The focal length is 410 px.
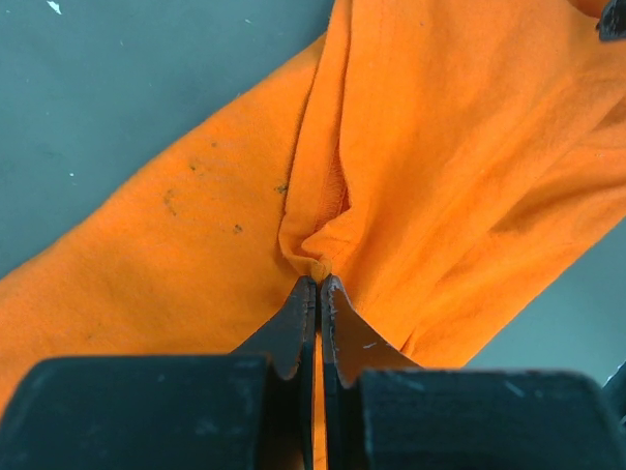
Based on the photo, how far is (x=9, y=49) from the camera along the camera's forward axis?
0.529 feet

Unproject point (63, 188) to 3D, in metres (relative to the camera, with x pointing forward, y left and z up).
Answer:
(0.162, 0.101, 0.019)

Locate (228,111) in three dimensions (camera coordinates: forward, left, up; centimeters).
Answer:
(15.0, 3.2, 4.6)

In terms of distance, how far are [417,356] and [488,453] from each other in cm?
16.1

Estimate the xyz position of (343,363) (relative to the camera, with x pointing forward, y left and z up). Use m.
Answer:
(0.073, -0.005, -0.023)

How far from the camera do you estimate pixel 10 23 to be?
0.162 meters

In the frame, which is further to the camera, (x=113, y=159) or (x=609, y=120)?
(x=609, y=120)

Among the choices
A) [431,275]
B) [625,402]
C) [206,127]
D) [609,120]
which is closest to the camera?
[206,127]

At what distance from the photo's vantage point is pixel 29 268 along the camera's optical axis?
5.74 inches

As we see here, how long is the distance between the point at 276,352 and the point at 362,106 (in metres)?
0.112

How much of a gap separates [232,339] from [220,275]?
0.99 inches

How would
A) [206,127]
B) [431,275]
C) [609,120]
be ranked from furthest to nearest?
1. [609,120]
2. [431,275]
3. [206,127]

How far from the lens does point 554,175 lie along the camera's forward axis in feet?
0.627

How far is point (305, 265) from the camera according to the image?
0.497ft

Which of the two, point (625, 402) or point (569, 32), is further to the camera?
point (625, 402)

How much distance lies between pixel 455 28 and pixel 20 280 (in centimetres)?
19.5

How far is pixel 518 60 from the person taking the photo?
168mm

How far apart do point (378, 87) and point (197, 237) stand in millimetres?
93

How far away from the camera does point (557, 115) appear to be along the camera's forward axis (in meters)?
0.178

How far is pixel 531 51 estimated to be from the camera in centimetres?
16.9

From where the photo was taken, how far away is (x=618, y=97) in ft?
0.590

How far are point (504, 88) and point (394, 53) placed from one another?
48 millimetres

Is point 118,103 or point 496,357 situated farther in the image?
point 496,357
